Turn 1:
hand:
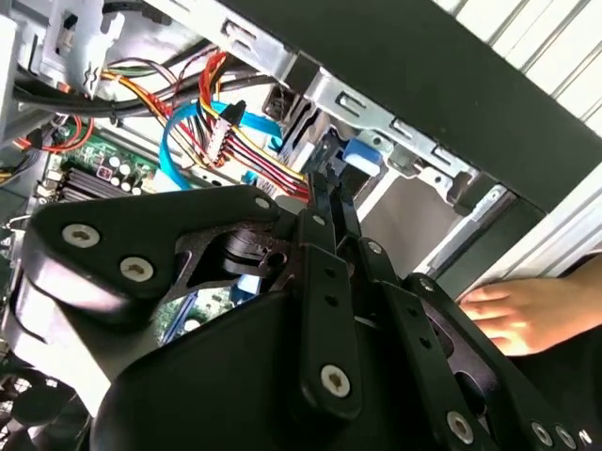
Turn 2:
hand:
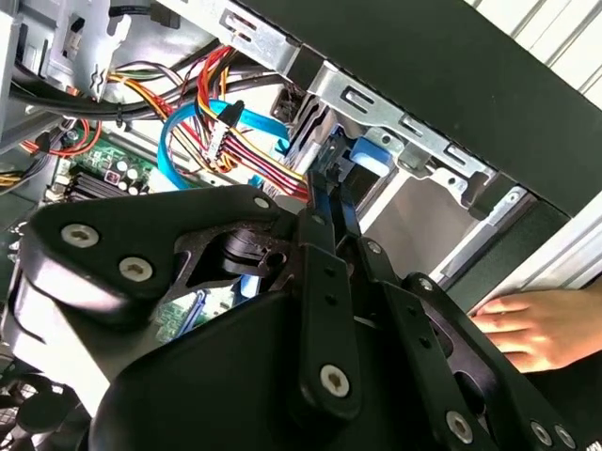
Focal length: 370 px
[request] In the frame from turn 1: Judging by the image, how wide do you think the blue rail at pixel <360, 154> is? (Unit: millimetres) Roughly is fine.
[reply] 11 mm
